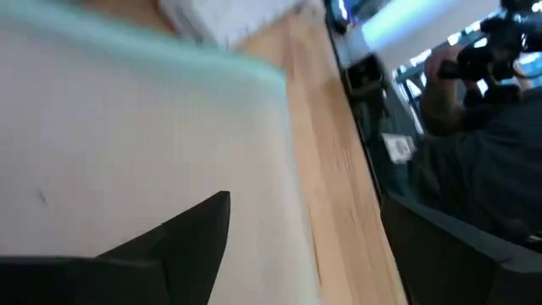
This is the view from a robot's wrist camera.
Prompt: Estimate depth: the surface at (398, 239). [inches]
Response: The surface at (398, 239) sits about 3.2 in away.

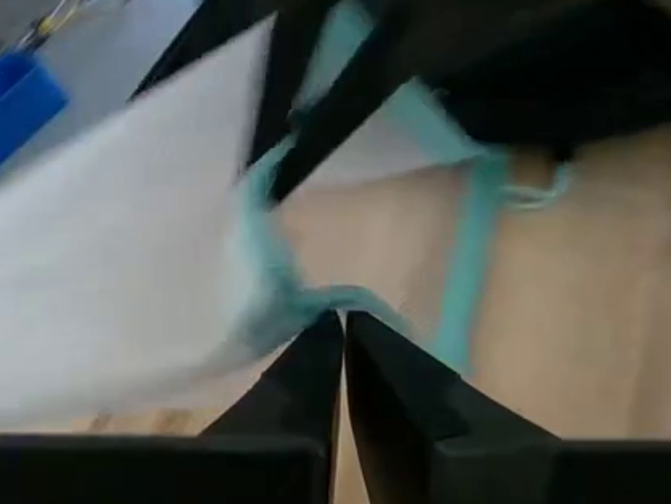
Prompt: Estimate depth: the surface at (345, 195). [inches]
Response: The surface at (345, 195) sits about 15.1 in away.

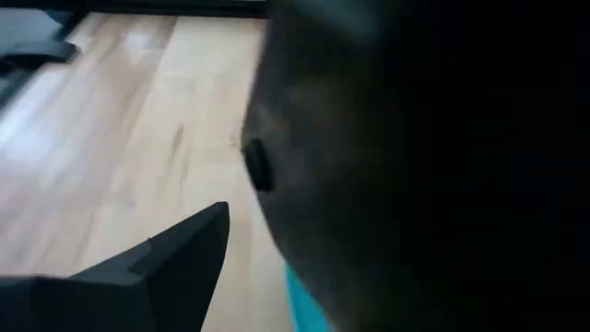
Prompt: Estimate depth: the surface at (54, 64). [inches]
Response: The surface at (54, 64) sits about 10.1 in away.

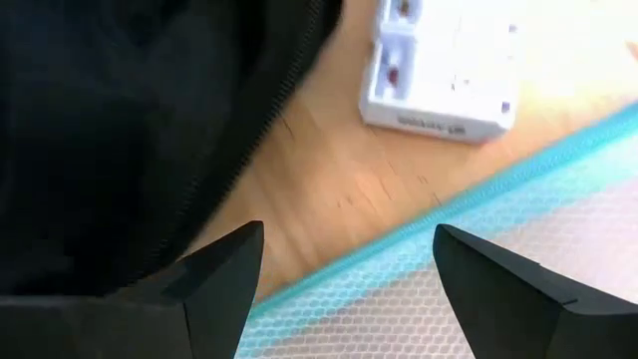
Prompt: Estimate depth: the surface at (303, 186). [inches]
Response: The surface at (303, 186) sits about 6.3 in away.

